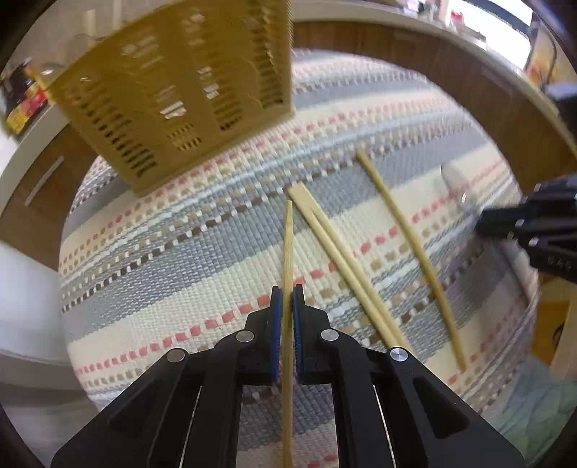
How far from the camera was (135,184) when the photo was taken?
165 millimetres

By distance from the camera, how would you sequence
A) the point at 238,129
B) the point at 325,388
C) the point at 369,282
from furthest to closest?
the point at 238,129
the point at 369,282
the point at 325,388

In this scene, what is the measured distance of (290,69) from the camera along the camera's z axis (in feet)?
0.508

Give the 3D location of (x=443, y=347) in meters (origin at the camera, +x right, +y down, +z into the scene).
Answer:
(0.112, 0.078, 0.117)

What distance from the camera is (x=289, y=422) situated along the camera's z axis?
10.5cm

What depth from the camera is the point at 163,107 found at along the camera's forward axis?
12.2cm

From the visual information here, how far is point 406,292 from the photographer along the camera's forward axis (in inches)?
5.35

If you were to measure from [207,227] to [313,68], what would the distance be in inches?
10.85

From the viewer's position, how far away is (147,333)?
132mm

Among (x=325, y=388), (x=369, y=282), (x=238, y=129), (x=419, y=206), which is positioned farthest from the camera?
(x=238, y=129)

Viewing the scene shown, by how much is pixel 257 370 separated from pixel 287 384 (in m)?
0.071

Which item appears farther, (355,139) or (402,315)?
(355,139)

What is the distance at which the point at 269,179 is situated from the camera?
0.175 m

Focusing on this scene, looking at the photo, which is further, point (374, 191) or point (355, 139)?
point (355, 139)

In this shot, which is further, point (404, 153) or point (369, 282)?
point (404, 153)

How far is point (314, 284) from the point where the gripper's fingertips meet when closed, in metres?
0.021

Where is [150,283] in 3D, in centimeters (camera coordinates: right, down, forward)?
(-10.7, 3.4, 14.7)

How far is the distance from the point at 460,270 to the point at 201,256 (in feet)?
0.666

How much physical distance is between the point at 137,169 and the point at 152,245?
0.226ft

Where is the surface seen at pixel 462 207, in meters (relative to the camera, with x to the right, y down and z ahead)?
(0.163, -0.029, 0.159)

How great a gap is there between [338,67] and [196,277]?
33.4 cm

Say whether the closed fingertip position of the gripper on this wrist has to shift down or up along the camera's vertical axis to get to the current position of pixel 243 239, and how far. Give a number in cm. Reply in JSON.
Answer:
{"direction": "up", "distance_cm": 3.4}

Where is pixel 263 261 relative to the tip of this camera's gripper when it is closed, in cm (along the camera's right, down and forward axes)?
(-1.7, -2.0, 1.9)

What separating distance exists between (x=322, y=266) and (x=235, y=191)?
0.091 m

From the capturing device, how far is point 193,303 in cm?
14.1

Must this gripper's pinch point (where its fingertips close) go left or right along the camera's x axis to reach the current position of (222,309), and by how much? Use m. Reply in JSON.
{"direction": "left", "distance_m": 0.044}

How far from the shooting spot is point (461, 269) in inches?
5.44
